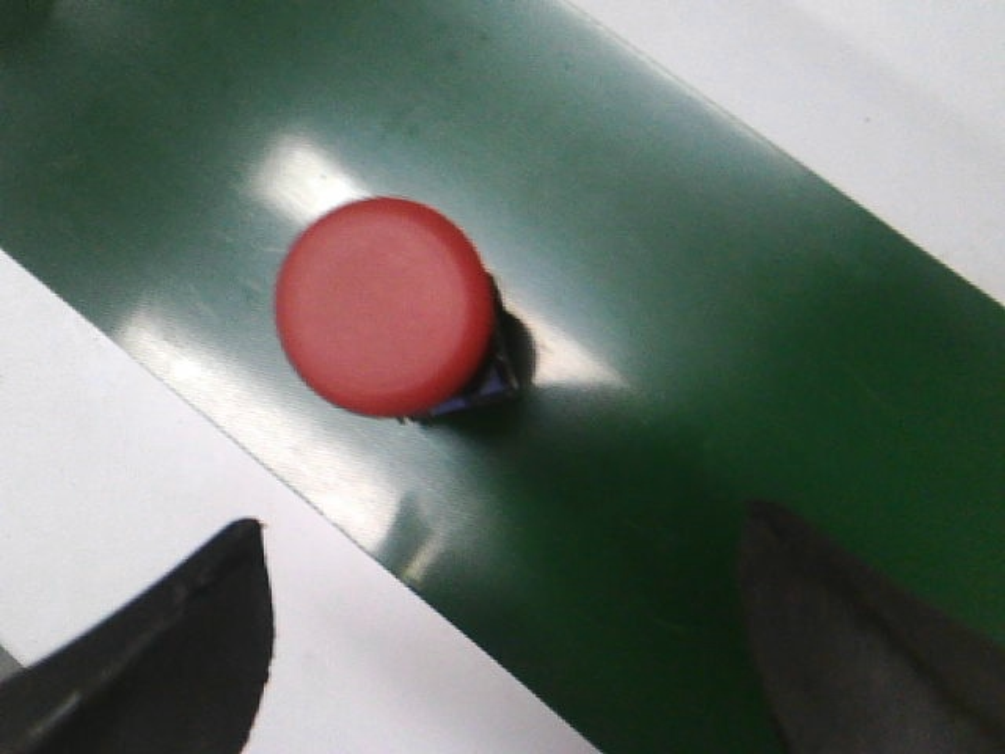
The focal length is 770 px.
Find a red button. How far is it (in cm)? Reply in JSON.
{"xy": [385, 307], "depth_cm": 11.9}
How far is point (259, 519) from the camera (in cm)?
27.7
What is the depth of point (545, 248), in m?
0.202
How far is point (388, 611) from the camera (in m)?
0.271
